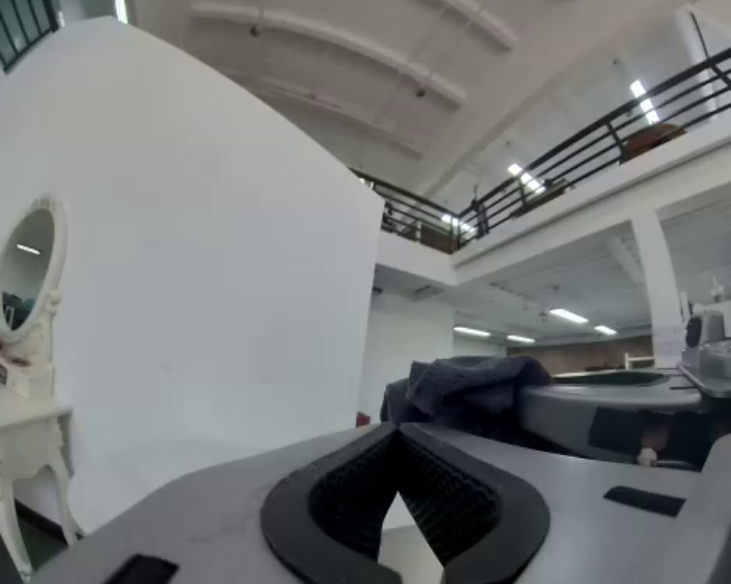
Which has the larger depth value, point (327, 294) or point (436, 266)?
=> Point (436, 266) is further away.
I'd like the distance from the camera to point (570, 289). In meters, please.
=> Roughly 3.00 m.
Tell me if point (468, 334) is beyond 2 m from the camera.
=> yes
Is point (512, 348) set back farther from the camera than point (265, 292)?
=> yes
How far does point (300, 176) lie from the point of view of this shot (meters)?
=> That's 1.12 m.
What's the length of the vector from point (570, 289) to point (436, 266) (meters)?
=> Estimated: 2.32 m.
